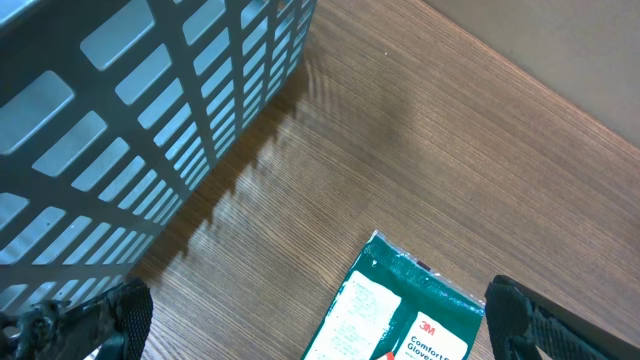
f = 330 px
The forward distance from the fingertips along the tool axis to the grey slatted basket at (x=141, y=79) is 6.1 cm.
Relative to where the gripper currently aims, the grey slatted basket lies 7.1 cm to the left and 5.2 cm up.
